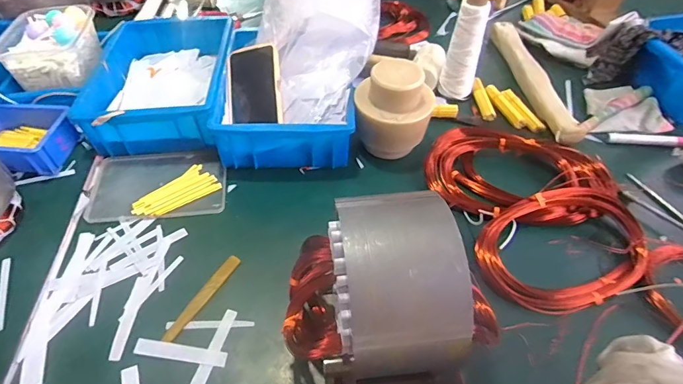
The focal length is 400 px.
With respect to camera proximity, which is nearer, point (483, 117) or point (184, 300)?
point (184, 300)

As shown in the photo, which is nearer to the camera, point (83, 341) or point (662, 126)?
point (83, 341)

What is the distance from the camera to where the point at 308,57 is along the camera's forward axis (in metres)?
0.614

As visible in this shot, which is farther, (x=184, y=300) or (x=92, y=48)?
(x=92, y=48)

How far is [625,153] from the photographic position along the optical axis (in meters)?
0.659

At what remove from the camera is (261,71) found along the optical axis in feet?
2.022

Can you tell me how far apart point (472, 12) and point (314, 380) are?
56.3 cm

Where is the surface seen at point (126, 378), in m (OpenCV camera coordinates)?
(-0.224, 0.194, 0.408)

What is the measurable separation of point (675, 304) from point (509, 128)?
13.12 inches

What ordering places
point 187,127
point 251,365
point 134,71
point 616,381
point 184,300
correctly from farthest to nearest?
point 134,71
point 187,127
point 184,300
point 251,365
point 616,381

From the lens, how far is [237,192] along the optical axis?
22.51 inches

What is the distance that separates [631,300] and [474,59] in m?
0.409

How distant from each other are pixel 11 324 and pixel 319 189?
1.313 ft

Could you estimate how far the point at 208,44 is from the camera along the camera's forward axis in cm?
75.3

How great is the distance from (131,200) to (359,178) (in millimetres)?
326

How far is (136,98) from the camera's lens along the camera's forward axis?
2.060 feet

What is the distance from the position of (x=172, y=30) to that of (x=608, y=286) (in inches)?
30.95

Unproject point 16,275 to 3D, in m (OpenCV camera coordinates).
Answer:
(-0.393, 0.101, 0.473)

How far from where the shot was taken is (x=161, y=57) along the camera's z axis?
28.73 inches

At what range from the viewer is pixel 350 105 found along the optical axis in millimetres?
572

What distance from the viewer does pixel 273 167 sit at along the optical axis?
0.603 meters

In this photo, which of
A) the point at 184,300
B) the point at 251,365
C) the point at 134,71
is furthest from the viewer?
the point at 134,71

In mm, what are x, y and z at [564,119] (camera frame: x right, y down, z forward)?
(346, -113, 646)
